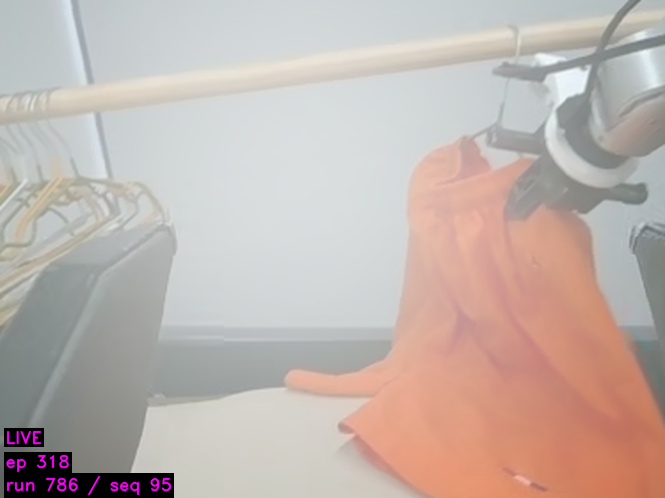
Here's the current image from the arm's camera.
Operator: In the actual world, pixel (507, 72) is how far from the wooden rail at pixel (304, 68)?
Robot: About 187 mm.
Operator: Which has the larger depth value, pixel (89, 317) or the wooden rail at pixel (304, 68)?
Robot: The wooden rail at pixel (304, 68).
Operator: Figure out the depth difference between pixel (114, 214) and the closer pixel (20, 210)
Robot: About 102 mm.
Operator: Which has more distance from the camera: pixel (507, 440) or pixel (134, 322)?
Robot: Pixel (507, 440).
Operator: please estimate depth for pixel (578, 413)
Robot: About 534 mm.
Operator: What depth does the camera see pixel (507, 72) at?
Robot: About 547 mm.
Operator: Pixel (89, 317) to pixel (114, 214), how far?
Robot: About 719 mm.
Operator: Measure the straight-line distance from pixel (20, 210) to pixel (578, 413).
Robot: About 520 mm.
